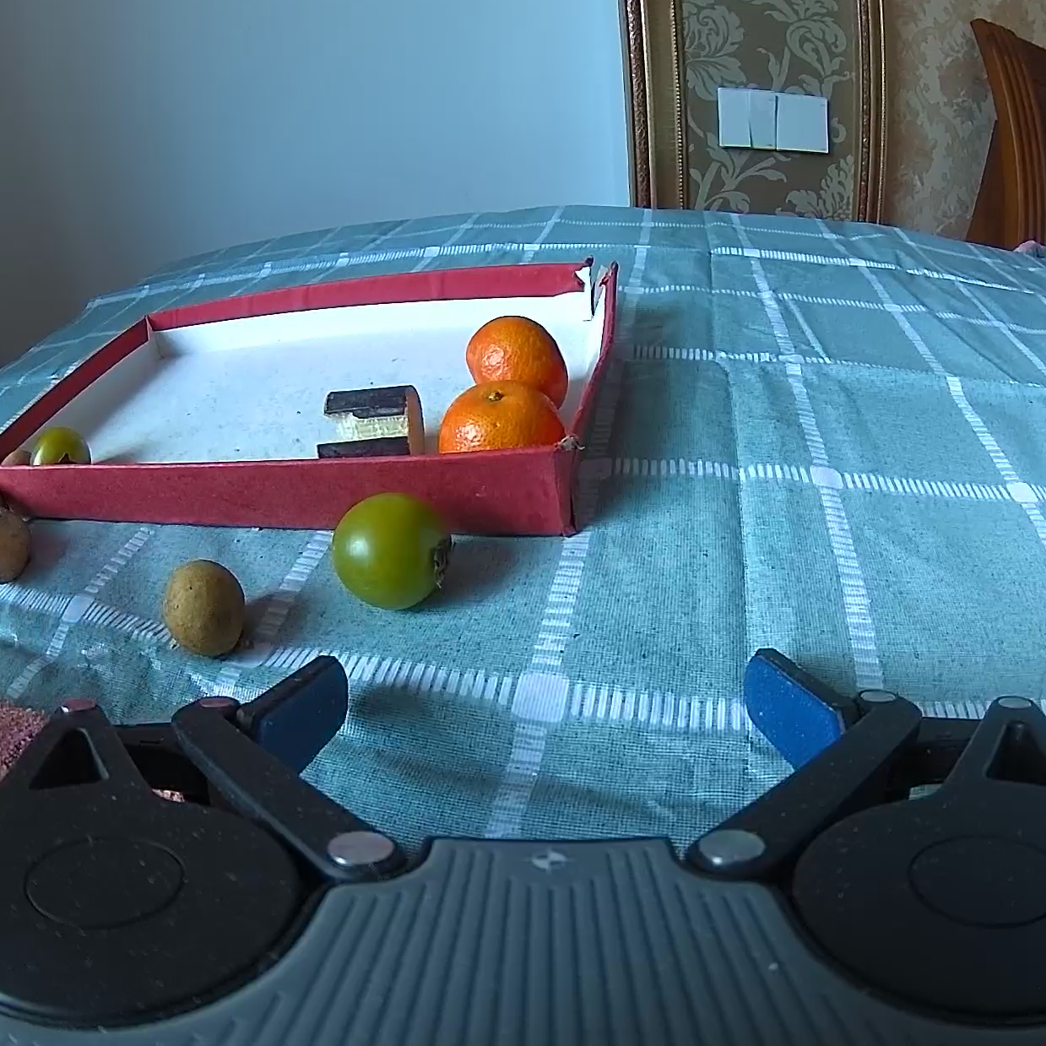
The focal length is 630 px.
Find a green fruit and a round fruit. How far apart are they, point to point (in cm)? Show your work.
Green fruit: pixel (58, 446), depth ~ 23.7 cm
Round fruit: pixel (392, 544), depth ~ 17.0 cm
Difference across the image ~ 19.8 cm
Depth difference = 23.7 - 17.0 = 6.7 cm
Straight-line distance = sqrt(difference across the image**2 + depth difference**2) = sqrt(19.8**2 + 6.7**2) = 20.9 cm
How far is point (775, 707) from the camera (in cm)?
11.9
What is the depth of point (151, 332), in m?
0.369
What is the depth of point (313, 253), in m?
0.585
